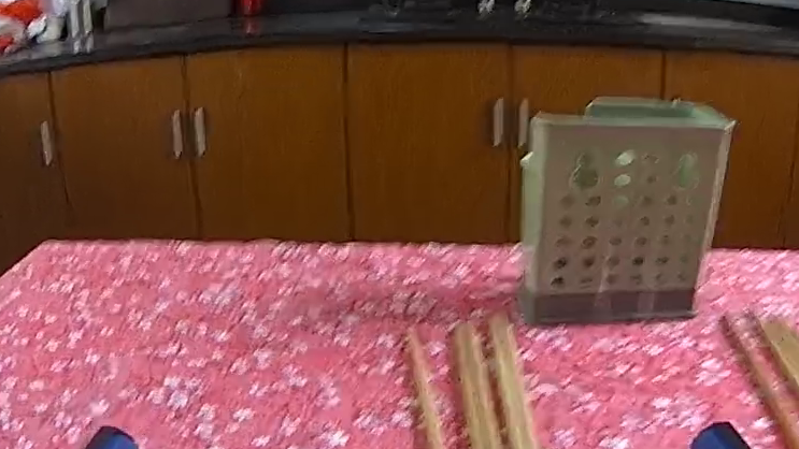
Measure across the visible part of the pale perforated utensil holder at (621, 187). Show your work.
Physical span ≈ 15.2 cm
Opposite edges: (625, 321), (628, 99)
Span in the image = √((628 − 625)² + (321 − 99)²) = 222 px
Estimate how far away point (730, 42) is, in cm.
140.2
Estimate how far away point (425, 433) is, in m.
0.330
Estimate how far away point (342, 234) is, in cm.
157.6
